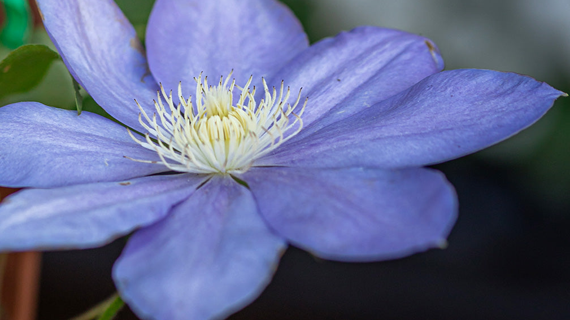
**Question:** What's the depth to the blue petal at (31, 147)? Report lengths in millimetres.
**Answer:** 242 millimetres

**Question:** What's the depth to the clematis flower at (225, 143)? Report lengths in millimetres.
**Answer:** 263 millimetres

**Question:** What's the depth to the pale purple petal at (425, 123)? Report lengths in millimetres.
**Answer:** 240 millimetres

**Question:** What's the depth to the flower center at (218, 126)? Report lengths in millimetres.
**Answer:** 266 millimetres

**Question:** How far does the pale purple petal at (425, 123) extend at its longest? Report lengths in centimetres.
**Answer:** 6.5 centimetres

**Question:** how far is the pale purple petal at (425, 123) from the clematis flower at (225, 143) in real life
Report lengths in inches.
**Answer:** 1.9 inches

